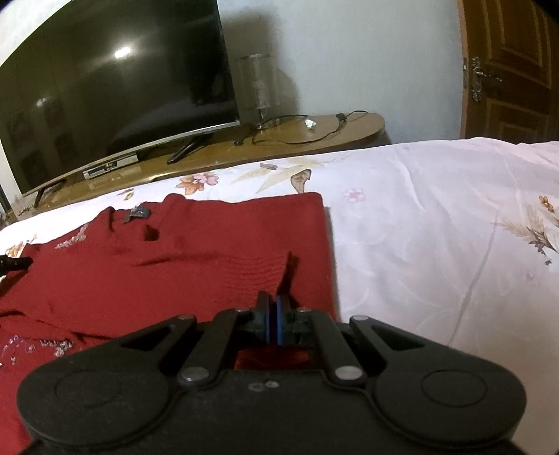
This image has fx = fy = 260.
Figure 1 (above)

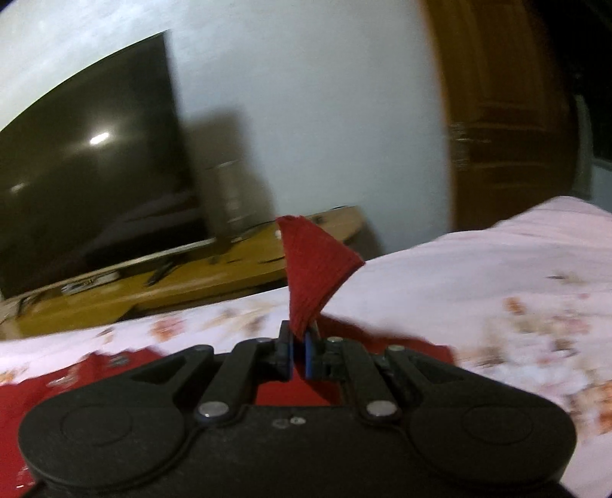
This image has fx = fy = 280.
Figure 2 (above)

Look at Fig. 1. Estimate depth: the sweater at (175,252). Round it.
Roughly 20 centimetres from the viewpoint.
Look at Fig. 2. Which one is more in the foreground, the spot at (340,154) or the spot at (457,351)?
It looks like the spot at (457,351) is nearer.
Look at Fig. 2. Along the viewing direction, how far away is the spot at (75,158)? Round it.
66 centimetres from the camera.
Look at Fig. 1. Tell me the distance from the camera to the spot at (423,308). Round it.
Around 15 centimetres.
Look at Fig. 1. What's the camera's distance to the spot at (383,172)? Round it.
30 centimetres, roughly.
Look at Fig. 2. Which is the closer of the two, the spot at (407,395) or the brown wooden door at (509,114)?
The nearer one is the spot at (407,395).
